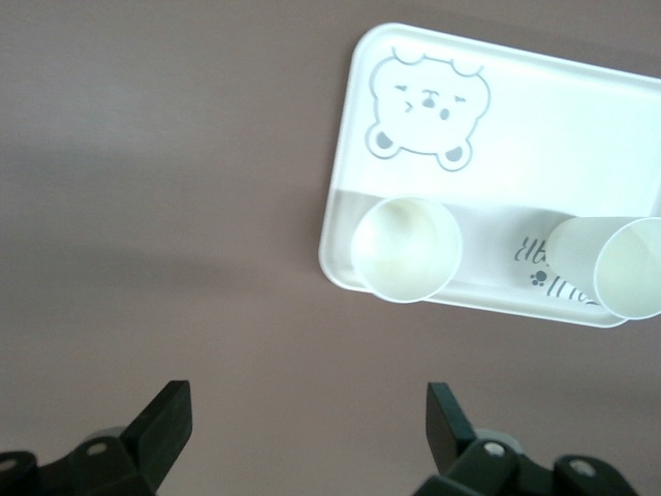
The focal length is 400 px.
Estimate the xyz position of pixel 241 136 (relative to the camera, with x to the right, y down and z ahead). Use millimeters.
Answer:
(-78, -97, 337)

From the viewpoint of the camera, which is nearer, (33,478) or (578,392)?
(33,478)

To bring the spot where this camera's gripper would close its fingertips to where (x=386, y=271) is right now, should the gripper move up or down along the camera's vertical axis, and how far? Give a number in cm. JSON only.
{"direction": "up", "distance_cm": 4.6}

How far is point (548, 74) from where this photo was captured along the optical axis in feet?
1.102

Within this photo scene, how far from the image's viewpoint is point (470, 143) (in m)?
0.345

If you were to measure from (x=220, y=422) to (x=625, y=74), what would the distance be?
478mm

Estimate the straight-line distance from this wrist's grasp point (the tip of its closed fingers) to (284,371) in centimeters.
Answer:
22.7

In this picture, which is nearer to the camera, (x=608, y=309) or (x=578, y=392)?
(x=608, y=309)

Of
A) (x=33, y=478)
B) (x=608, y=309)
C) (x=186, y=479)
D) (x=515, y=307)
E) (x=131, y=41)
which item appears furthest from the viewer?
(x=186, y=479)

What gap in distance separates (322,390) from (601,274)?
269 millimetres

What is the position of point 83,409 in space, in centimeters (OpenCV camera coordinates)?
(-24.0, 15.1, 38.0)

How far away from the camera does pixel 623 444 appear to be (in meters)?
0.419

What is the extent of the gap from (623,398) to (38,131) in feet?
1.971

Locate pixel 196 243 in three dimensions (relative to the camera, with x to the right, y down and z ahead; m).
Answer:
(-0.121, -0.008, 0.353)

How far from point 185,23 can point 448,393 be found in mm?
332

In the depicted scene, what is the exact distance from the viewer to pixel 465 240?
36.3cm

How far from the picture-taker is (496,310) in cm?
36.7

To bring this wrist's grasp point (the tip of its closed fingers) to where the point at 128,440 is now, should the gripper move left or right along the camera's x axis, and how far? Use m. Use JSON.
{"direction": "left", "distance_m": 0.049}

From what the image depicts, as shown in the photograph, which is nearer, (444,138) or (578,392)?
(444,138)

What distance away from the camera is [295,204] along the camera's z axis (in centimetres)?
35.1

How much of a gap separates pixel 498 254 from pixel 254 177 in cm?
23.1

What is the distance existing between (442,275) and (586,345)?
21.4 cm

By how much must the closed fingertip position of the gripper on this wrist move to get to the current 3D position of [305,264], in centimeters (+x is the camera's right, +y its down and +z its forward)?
(-1.5, -5.2, 19.8)

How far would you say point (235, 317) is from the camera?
369 mm

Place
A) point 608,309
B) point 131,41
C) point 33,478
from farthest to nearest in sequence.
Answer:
point 131,41
point 608,309
point 33,478

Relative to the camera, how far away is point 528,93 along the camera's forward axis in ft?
1.110

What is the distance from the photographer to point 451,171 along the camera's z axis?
34.9 centimetres
